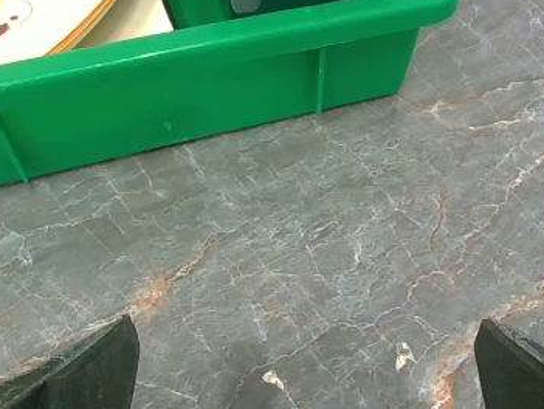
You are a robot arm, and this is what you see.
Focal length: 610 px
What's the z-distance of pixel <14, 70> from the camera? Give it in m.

Approximately 0.212 m.

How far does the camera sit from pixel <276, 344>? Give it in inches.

8.5 in, roughly.

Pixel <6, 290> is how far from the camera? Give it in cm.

It's 23.1 cm away.

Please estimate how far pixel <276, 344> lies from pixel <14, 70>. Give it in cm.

They're about 12.9 cm apart.

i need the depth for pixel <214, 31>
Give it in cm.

It's roughly 22.3 cm from the lens.

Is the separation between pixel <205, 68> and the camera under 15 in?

Yep.

